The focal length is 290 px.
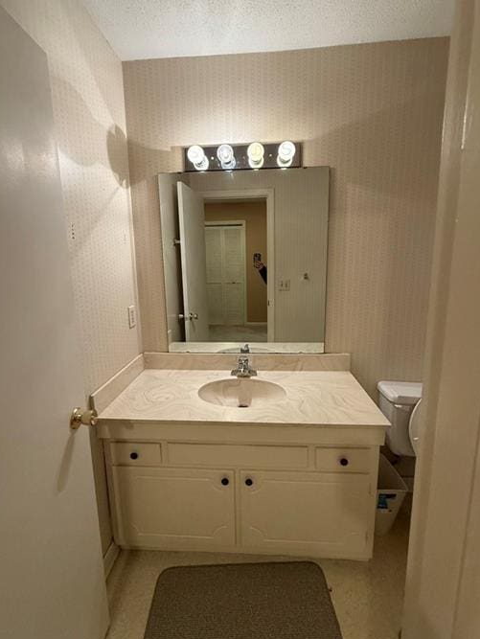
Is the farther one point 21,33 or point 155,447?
point 155,447

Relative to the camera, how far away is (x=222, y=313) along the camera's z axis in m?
1.66

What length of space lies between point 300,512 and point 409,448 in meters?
0.63

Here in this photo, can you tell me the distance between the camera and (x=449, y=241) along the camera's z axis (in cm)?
49

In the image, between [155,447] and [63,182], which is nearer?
[63,182]

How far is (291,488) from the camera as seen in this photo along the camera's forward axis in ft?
4.14

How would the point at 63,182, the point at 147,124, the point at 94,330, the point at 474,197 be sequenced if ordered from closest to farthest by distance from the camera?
the point at 474,197 → the point at 63,182 → the point at 94,330 → the point at 147,124

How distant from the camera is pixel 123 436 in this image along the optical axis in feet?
4.07

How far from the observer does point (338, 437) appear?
3.90 ft

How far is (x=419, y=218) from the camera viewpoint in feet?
4.67

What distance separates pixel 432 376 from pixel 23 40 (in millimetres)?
1160

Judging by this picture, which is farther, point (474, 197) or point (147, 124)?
point (147, 124)

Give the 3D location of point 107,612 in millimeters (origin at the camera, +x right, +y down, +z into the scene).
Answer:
(-492, 1084, 1126)

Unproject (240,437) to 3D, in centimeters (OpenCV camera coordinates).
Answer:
(0, 48, 121)

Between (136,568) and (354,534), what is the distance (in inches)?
38.9

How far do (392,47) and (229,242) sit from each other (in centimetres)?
115

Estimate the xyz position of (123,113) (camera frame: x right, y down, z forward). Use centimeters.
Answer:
(-58, -103, 139)

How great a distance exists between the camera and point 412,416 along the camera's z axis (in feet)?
4.37

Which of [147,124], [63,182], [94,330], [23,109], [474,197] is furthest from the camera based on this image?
[147,124]

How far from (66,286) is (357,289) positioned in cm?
132

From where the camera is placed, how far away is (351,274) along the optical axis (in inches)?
59.7

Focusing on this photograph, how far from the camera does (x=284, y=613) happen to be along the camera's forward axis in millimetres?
1194

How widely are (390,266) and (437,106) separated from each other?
29.6 inches
